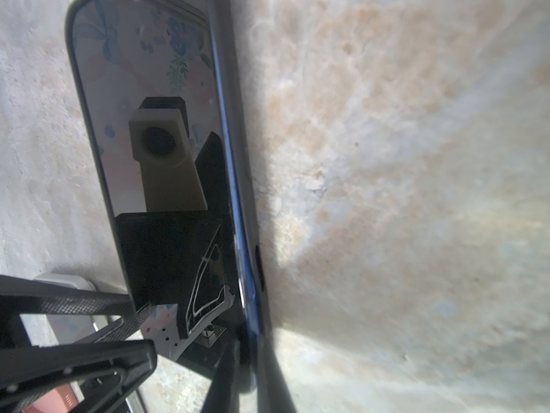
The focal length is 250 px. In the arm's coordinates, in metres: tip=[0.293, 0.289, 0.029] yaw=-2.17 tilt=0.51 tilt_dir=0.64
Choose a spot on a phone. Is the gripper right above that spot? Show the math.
Phone: at (149, 40)
Where the gripper would land: (258, 332)
Offset right in the image ≈ -0.042 m
Offset up in the image ≈ 0.104 m
Image right, in the arm's axes = (cos(yaw), sin(yaw)) = (cos(-2.17), sin(-2.17)) = (-0.564, -0.826)
Image up, in the arm's axes = (-sin(yaw), cos(yaw)) = (0.826, -0.564)
Move = offset right × image right + offset up × image up = -0.042 × (-0.564, -0.826) + 0.104 × (0.826, -0.564) = (0.110, -0.024) m
New position = tip + move = (0.293, 0.289) + (0.110, -0.024) = (0.403, 0.265) m
Length of the move = √(0.110² + (-0.024)²) = 0.113 m
Lined up (within 0.02 m)? 0.113 ≥ 0.02, so no
